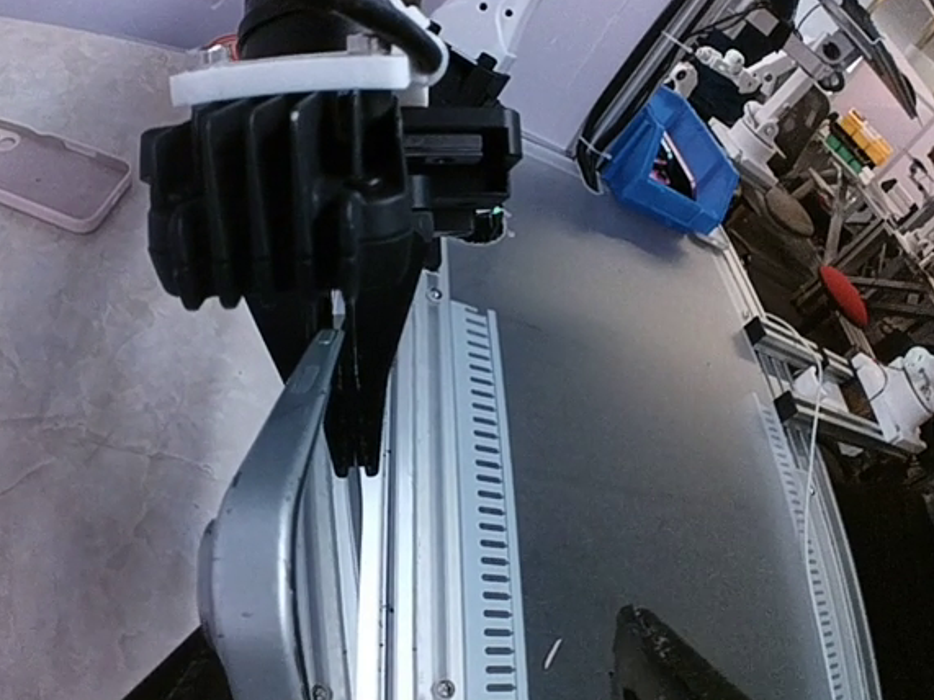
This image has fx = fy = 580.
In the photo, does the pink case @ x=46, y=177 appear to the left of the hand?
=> Yep.
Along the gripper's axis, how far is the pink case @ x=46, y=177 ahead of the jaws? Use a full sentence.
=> Moving straight along its axis, the tool tip reaches the level of the pink case @ x=46, y=177 after 30.3 centimetres.
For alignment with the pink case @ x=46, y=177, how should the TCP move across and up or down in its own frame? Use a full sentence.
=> Aligning the claw with the pink case @ x=46, y=177 in gripper coordinates takes 26.8 centimetres to the left and 5.4 centimetres up.
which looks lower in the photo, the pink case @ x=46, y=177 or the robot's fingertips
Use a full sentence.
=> In the photo, the robot's fingertips appear lower than the pink case @ x=46, y=177.
